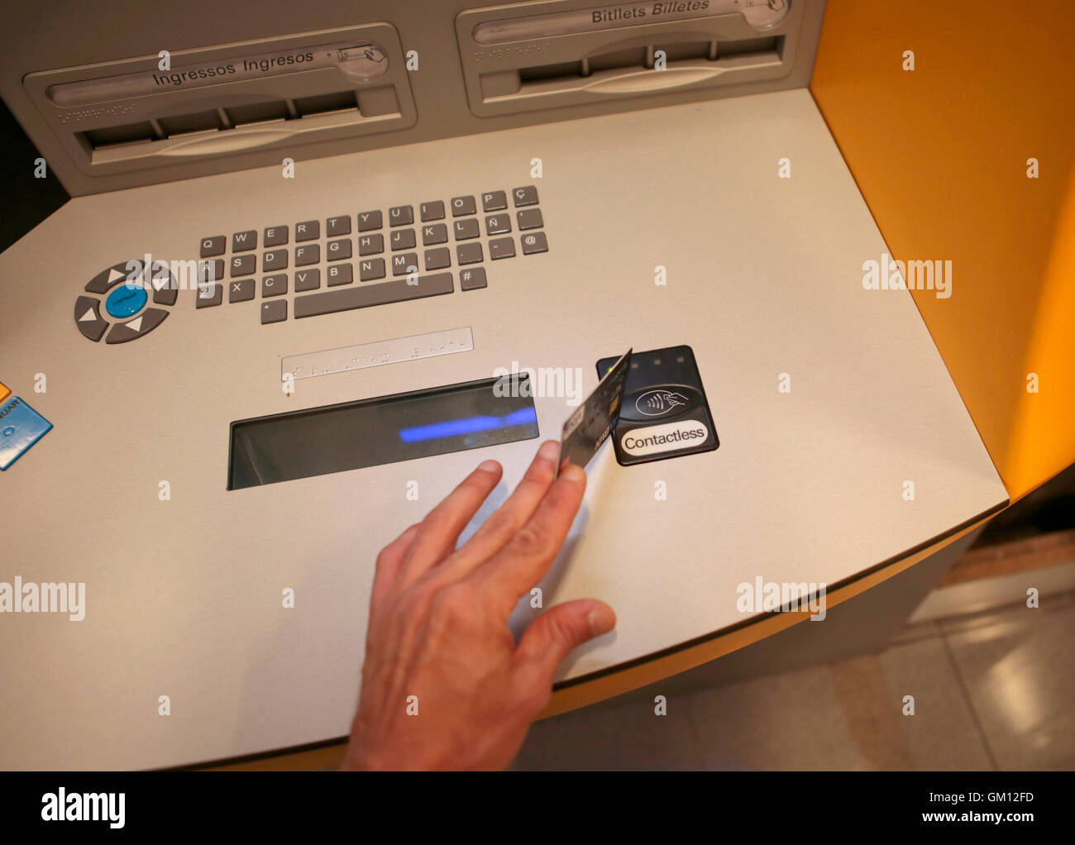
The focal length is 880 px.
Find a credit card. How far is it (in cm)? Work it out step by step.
Location: (594, 416)
Endpoints: (558, 472), (630, 350)
Span in pixels = √((630 - 558)² + (472 - 350)²) = 142 px
True span ≈ 7.8 cm
Depth = focal length · true span / span in pixels = 880 · 7.8 / 142 = 48.3 cm
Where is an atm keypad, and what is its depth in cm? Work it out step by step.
Location: (373, 253)
Endpoints: (79, 327), (544, 224)
Span in pixels = √((544 - 79)² + (327 - 224)²) = 476 px
True span ≈ 31.2 cm
Depth = focal length · true span / span in pixels = 880 · 31.2 / 476 = 57.7 cm
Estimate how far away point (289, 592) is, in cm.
48.7
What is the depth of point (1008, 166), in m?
0.458
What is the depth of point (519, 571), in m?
0.452
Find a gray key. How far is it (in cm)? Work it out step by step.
Location: (372, 294)
Endpoints: (294, 307), (452, 282)
Span in pixels = √((452 - 294)² + (307 - 282)²) = 160 px
True span ≈ 10.2 cm
Depth = focal length · true span / span in pixels = 880 · 10.2 / 160 = 56.1 cm
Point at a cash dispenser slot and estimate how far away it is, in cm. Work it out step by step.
Location: (226, 97)
Endpoints: (50, 121), (404, 78)
Span in pixels = √((404 - 50)² + (121 - 78)²) = 357 px
True span ≈ 23.3 cm
Depth = focal length · true span / span in pixels = 880 · 23.3 / 357 = 57.4 cm
